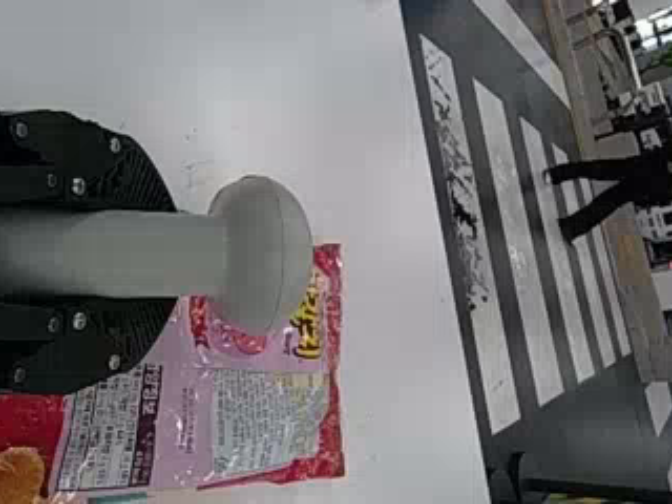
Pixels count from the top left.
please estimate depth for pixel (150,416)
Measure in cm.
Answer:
roughly 21 centimetres
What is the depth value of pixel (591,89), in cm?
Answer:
roughly 682 centimetres
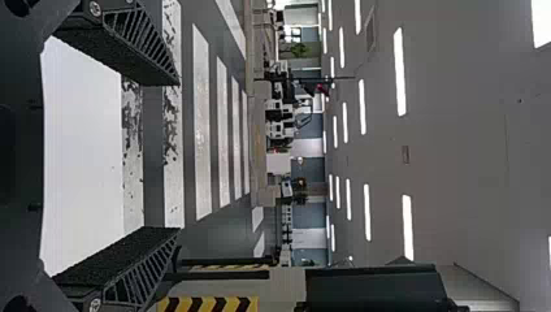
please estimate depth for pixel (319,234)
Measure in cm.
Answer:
roughly 1286 centimetres
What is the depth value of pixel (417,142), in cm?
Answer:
roughly 365 centimetres
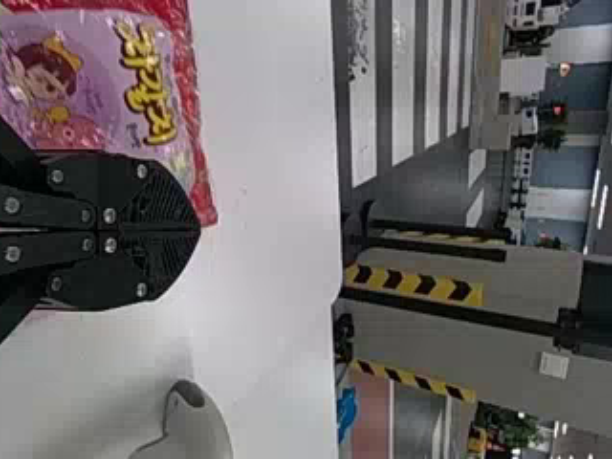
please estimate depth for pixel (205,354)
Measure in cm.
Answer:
roughly 40 centimetres
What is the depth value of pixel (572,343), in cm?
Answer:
roughly 127 centimetres
